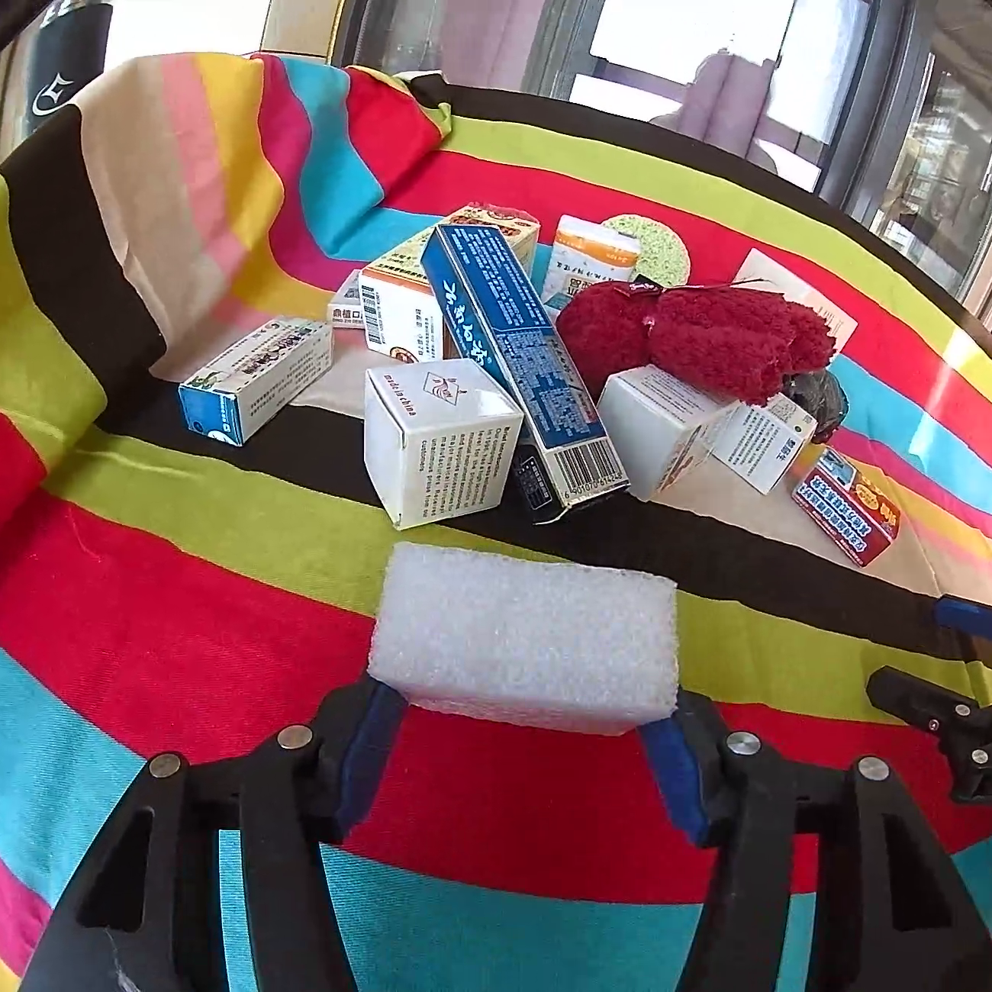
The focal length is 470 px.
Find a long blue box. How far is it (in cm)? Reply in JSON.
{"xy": [518, 359], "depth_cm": 15.7}
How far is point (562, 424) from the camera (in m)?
0.157
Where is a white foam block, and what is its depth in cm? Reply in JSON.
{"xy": [526, 632], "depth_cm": 9.3}
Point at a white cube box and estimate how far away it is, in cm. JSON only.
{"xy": [435, 442], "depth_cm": 13.3}
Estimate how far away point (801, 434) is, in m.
0.194
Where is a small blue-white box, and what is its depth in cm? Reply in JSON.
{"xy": [257, 377], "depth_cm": 15.6}
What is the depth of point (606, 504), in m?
0.184
